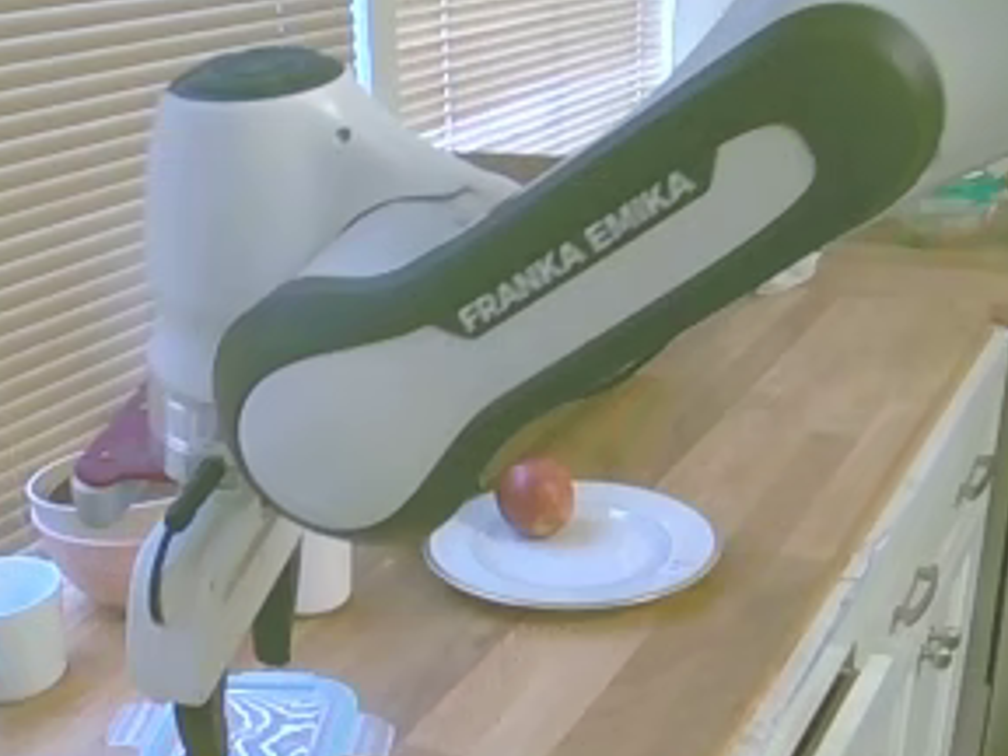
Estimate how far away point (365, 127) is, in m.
0.516
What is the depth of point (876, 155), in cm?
37.4
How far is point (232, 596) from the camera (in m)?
0.611
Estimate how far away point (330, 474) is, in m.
0.460
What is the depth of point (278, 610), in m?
0.753
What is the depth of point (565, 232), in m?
0.405
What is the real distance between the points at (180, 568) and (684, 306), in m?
0.253
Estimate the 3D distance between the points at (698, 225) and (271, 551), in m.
0.309
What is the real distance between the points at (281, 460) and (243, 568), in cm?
16.5
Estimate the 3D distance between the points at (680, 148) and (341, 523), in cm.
16.7
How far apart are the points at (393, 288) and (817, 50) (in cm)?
14.0
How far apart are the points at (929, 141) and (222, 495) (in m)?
0.329
